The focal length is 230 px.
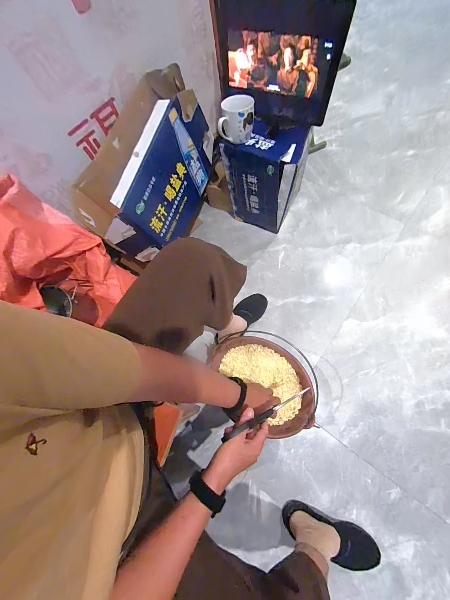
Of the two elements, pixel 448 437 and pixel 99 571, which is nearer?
pixel 99 571

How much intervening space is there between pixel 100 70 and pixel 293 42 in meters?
0.46

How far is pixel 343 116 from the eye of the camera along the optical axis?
1.14 m

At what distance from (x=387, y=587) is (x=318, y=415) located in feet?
1.35

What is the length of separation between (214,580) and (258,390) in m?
0.31

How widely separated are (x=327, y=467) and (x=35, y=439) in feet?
2.47

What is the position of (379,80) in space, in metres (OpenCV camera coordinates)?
(0.837, -1.184, 1.268)

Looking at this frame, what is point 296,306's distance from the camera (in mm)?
812

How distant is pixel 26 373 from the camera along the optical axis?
0.17 meters

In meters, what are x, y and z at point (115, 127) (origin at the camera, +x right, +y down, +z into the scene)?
(-0.282, -0.447, 0.628)

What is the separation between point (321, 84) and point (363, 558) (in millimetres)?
1214

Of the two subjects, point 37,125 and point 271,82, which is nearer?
point 37,125

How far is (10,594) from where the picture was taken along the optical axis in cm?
14.4

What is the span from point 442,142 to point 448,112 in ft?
0.77

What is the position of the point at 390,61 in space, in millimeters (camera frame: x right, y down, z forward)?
(934, -1340, 1326)

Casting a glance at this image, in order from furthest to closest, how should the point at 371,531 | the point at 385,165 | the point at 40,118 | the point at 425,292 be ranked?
1. the point at 385,165
2. the point at 425,292
3. the point at 371,531
4. the point at 40,118

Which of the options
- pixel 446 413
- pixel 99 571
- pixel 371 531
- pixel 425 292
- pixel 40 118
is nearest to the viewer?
pixel 99 571

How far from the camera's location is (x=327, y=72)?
0.58 metres

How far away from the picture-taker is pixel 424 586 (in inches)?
21.03

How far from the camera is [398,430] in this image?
2.144 feet

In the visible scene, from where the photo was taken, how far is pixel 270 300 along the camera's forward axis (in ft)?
2.74

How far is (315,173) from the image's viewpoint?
3.401 feet

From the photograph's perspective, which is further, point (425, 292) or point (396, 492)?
point (425, 292)
